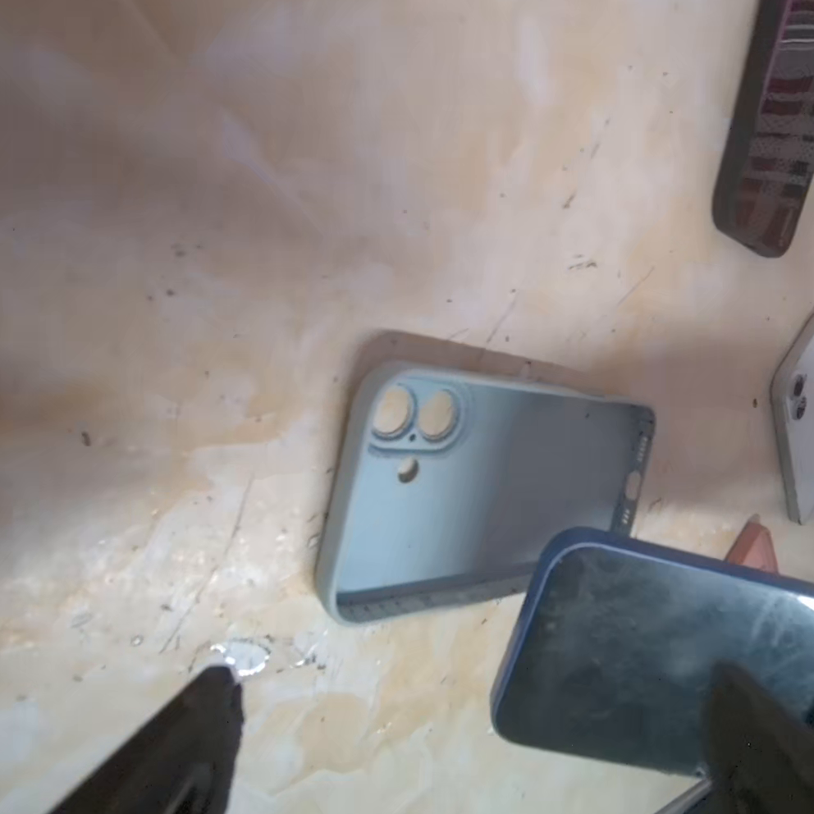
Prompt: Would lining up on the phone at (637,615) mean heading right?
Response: yep

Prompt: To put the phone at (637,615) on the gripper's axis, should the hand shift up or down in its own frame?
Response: down

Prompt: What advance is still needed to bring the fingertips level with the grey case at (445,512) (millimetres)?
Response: 88 millimetres

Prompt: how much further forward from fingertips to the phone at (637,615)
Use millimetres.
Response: 53 millimetres

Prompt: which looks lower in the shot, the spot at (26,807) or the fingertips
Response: the spot at (26,807)

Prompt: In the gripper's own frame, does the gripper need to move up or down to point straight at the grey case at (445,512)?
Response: down

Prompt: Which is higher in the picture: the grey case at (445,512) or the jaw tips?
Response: the grey case at (445,512)

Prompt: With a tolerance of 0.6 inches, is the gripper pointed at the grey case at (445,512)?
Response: nope

